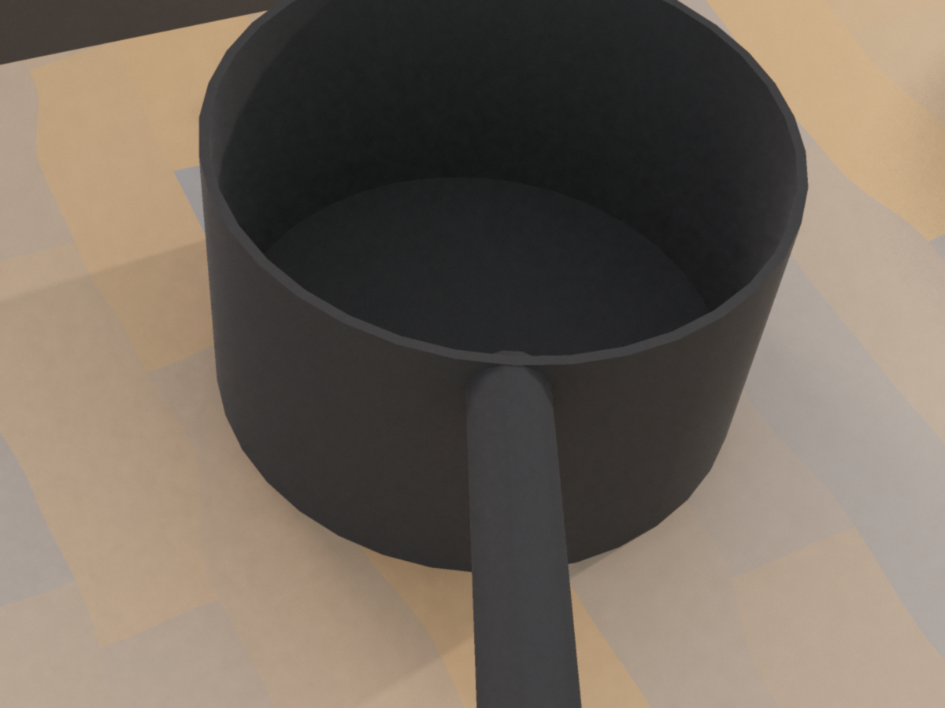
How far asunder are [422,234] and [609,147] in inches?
2.71

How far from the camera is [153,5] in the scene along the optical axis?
39.17 inches

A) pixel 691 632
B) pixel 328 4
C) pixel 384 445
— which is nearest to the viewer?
pixel 384 445

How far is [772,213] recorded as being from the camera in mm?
521

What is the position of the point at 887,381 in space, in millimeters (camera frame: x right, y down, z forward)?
(134, 9, 575)

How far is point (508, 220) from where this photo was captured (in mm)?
603

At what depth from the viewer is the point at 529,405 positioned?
0.429 m

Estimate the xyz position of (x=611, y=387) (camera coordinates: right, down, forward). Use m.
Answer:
(0.035, 0.009, 0.454)

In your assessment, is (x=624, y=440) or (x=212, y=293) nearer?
(x=624, y=440)

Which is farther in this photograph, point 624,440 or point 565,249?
point 565,249

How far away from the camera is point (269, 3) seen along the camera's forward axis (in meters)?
1.028

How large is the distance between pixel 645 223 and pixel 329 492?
0.161m

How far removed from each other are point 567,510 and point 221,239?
0.121m

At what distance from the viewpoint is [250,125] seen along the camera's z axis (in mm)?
536

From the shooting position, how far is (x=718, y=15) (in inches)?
27.33

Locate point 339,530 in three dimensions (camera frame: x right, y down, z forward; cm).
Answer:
(-3.9, 5.1, 51.5)

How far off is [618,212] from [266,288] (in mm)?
182

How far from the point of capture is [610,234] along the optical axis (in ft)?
1.979

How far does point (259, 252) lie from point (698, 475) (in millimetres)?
156

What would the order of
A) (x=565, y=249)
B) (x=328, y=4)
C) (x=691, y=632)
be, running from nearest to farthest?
1. (x=691, y=632)
2. (x=328, y=4)
3. (x=565, y=249)

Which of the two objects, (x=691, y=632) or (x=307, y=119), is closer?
(x=691, y=632)

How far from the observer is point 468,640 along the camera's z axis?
49.7cm

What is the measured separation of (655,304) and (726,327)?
0.120 meters
